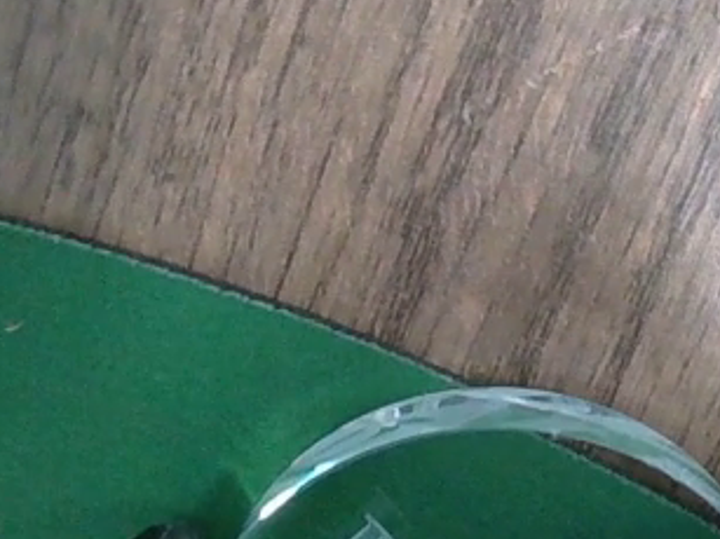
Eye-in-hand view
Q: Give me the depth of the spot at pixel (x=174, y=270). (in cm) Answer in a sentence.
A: The range from the camera to the spot at pixel (x=174, y=270) is 9.6 cm.
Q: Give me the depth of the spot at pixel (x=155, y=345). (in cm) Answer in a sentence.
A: The range from the camera to the spot at pixel (x=155, y=345) is 9.6 cm.
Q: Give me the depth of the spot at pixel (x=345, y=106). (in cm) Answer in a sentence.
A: The range from the camera to the spot at pixel (x=345, y=106) is 8.9 cm.
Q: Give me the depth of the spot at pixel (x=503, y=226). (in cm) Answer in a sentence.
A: The range from the camera to the spot at pixel (x=503, y=226) is 8.9 cm.
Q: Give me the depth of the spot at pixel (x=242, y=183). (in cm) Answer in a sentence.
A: The range from the camera to the spot at pixel (x=242, y=183) is 9.2 cm.
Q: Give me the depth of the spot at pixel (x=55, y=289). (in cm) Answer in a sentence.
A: The range from the camera to the spot at pixel (x=55, y=289) is 9.6 cm.
